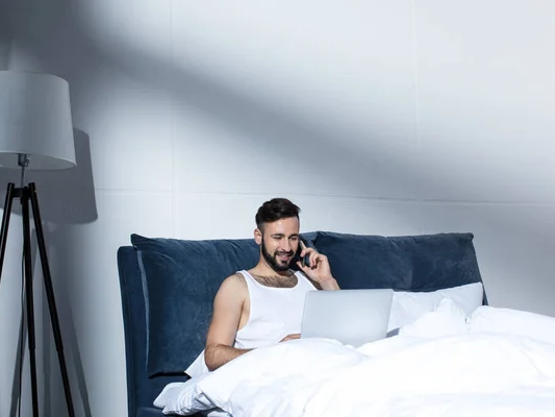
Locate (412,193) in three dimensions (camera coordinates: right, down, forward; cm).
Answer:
(77, -9, 436)

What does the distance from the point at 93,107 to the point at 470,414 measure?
2.48 metres

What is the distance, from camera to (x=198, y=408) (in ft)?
8.02

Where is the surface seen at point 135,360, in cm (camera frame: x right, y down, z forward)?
(-54, 58, 290)

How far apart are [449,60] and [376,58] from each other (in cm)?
52

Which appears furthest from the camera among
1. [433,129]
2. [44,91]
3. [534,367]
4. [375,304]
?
[433,129]

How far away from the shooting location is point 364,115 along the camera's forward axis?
4.26 m

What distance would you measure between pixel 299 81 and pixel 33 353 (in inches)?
77.0

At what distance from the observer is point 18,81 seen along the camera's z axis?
2.94m

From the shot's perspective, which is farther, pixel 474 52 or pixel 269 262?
pixel 474 52

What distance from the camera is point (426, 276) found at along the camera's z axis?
3.69 m

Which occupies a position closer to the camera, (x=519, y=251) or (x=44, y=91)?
(x=44, y=91)

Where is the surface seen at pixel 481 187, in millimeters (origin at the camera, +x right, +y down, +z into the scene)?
(1226, -128, 4594)

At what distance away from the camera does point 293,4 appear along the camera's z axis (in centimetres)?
410

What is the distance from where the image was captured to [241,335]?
297 cm

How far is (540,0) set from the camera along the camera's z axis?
4.85 m

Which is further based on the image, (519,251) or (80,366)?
(519,251)

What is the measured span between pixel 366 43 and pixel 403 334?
214 cm

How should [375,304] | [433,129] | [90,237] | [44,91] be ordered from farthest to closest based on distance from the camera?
[433,129] > [90,237] > [44,91] > [375,304]

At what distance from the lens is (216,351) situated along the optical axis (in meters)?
2.76

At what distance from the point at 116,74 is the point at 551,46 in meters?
2.81

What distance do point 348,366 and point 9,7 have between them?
2381 millimetres

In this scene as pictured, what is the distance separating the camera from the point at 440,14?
454cm
